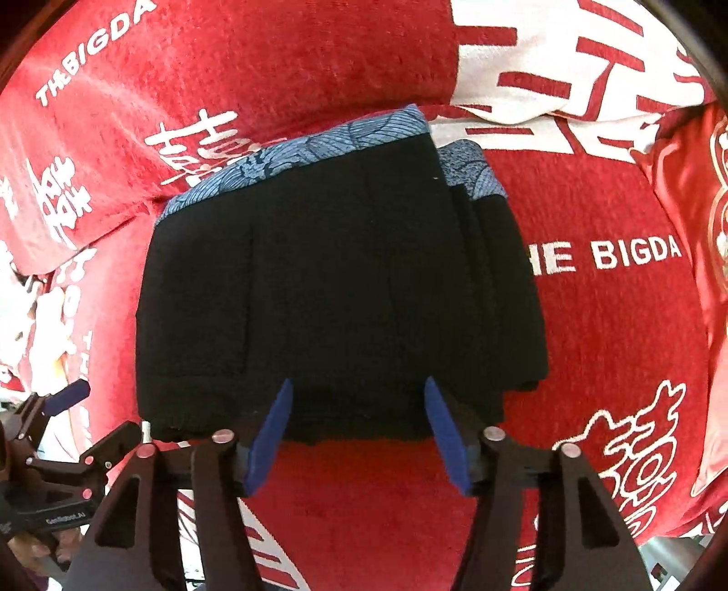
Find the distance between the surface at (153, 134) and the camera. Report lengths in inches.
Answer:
approximately 8.6 inches
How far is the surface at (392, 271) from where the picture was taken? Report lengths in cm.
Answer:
approximately 13.5 centimetres
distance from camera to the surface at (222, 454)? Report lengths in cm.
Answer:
approximately 6.5 centimetres
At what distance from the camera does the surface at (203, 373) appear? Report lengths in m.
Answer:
approximately 0.148 metres
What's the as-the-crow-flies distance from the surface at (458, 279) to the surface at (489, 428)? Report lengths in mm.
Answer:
approximately 75 millimetres
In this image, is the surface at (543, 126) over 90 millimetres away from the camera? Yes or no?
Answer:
yes
